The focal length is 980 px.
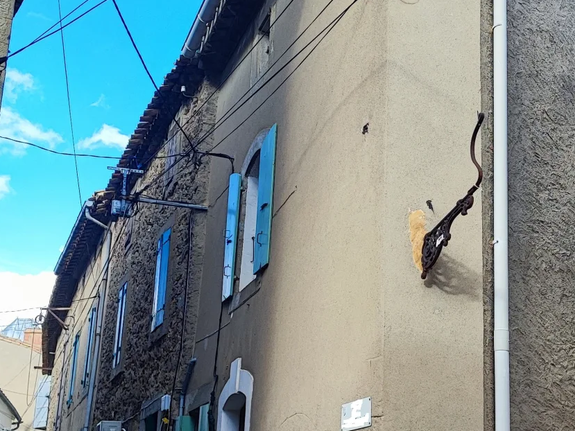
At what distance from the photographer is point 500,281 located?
19.6 feet

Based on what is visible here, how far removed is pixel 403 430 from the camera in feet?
18.7

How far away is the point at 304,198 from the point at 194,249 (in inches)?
145

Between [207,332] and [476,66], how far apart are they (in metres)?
4.65

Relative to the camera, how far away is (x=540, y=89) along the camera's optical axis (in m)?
6.98

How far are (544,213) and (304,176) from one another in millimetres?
2007

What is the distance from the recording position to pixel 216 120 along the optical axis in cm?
1146

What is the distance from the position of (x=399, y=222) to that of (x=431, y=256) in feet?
1.21

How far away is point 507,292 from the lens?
6.02 metres

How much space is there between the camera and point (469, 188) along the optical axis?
243 inches

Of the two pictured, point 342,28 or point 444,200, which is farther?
point 342,28

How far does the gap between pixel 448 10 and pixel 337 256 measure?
183 centimetres

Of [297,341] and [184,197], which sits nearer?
[297,341]

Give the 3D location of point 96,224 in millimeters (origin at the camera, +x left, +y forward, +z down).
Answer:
(3304, 18007, 167)

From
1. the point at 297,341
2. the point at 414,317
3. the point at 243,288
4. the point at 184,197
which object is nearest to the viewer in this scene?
the point at 414,317

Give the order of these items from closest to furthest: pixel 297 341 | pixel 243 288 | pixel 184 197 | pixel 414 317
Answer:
pixel 414 317 < pixel 297 341 < pixel 243 288 < pixel 184 197

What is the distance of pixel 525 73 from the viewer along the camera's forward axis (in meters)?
6.84

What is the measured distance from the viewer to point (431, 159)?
6.28 m

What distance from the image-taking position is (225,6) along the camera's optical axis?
34.2 ft

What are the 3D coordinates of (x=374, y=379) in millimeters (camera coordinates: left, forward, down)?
(-527, 5887, 988)

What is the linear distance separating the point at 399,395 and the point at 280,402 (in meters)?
1.81

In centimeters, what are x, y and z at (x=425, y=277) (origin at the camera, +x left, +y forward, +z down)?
(-84, 596, 38)
